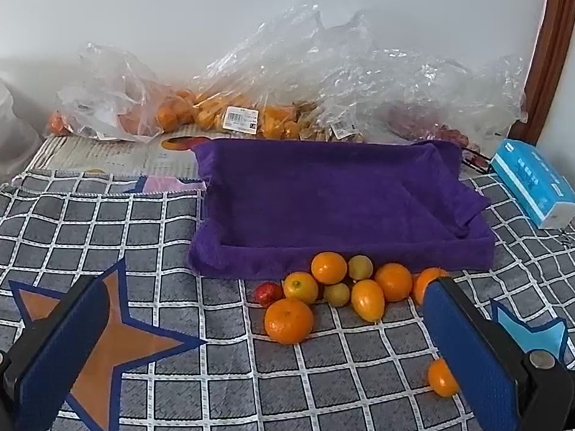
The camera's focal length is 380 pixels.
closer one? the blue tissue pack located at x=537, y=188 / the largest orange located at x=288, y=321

The largest orange is closest.

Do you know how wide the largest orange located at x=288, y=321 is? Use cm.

Around 4.3 cm, I'd say.

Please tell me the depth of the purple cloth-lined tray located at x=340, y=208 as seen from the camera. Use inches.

I'd say 18.1 in.

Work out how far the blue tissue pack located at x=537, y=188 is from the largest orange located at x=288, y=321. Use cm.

About 42.0 cm, straight-line.

